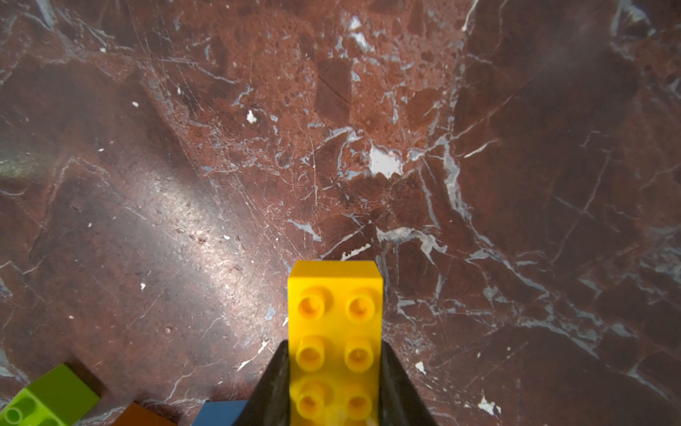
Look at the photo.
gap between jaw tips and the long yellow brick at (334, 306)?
2.5 cm, roughly.
